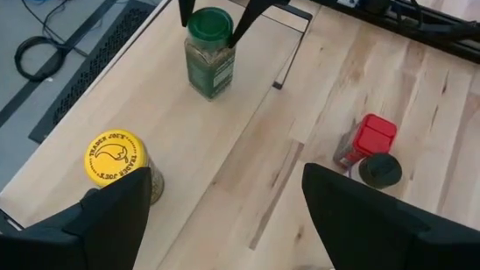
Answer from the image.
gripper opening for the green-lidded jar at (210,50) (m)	0.05
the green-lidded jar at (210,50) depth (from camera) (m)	0.28
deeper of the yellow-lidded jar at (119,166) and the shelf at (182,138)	shelf
